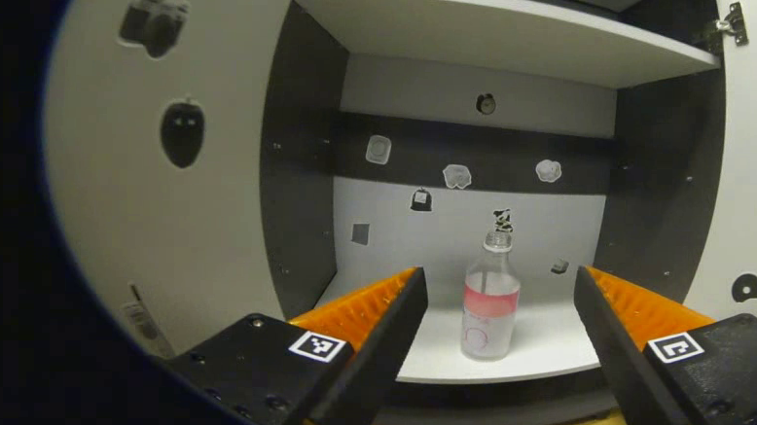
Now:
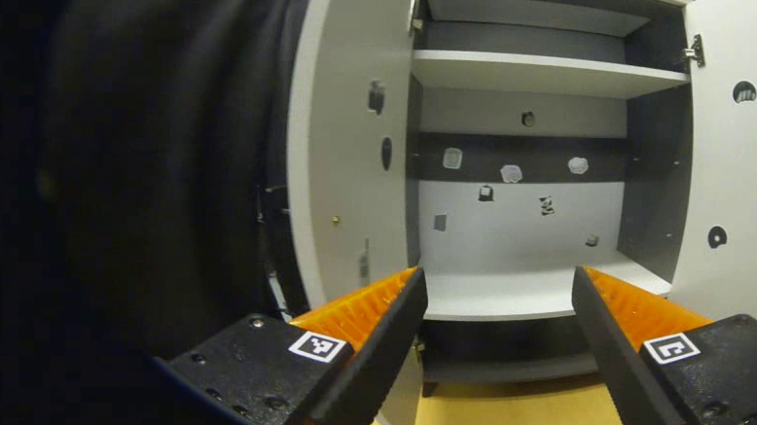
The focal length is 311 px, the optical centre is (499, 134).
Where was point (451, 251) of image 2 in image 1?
[376, 272]
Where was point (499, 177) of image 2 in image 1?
[441, 180]
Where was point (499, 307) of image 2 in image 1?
[426, 367]
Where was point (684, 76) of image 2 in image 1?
[712, 57]
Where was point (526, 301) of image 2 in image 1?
[466, 359]
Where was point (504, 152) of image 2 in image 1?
[450, 146]
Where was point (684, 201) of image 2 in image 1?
[700, 231]
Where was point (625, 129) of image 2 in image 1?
[612, 128]
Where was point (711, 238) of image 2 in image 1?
[738, 289]
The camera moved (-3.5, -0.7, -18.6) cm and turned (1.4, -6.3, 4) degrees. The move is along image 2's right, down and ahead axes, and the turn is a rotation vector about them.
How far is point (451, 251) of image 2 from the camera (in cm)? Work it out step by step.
In image 1: (376, 272)
Lens distortion: too large to triangulate
Depth ~ 67.5 cm
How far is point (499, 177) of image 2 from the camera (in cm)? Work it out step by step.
In image 1: (441, 180)
Lens distortion: too large to triangulate
Depth ~ 68.5 cm
